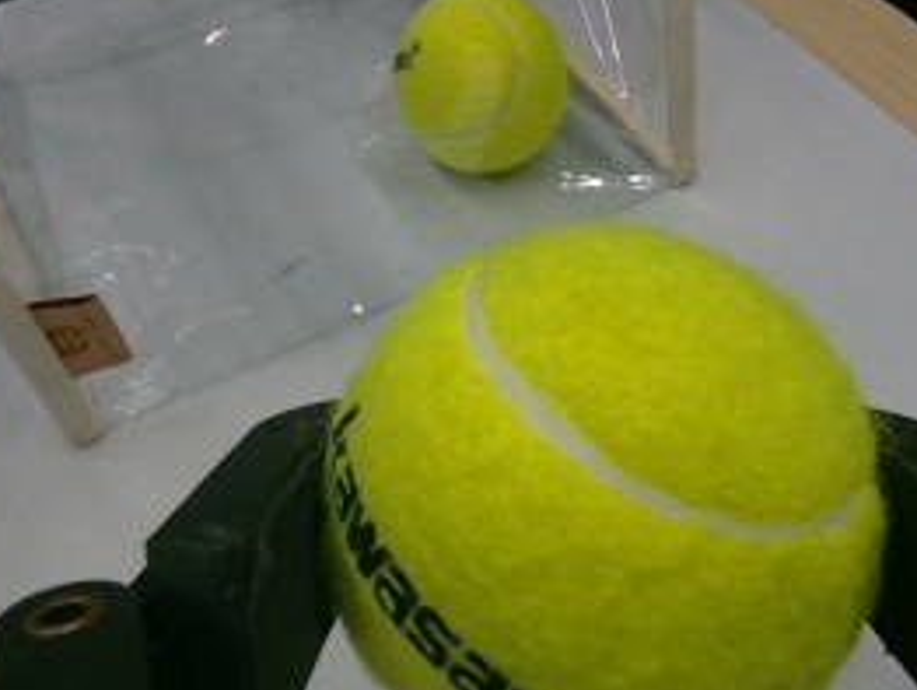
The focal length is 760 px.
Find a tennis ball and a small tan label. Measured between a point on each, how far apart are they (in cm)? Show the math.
Tennis ball: at (603, 523), depth ≈ 6.7 cm
Small tan label: at (75, 316), depth ≈ 20.8 cm
Gap in the image plane ≈ 13.5 cm
Depth gap = 20.8 - 6.7 = 14.1 cm
Distance = sqrt(gap in the image plane^2 + depth gap^2) = sqrt(13.5^2 + 14.1^2) = 19.5 cm
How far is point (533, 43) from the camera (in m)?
0.267
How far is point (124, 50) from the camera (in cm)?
35.3
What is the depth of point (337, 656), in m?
0.212
